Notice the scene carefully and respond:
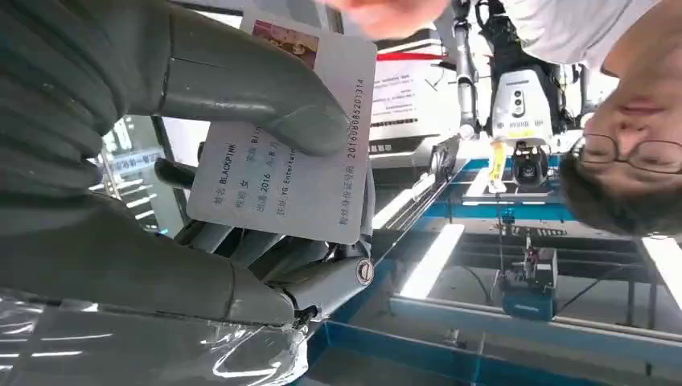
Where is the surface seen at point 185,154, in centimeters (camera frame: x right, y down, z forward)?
(-146.9, -38.4, 326.9)

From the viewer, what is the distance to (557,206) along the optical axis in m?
3.877

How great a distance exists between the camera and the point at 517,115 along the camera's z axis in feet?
5.637

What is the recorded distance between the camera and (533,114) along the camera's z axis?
1679 mm

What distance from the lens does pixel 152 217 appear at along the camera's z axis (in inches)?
130.64

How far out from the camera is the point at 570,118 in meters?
1.708

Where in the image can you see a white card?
(293,172)

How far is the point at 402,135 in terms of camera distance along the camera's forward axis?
24.515ft

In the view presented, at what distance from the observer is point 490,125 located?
183.2 centimetres

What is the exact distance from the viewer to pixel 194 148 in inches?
126.41
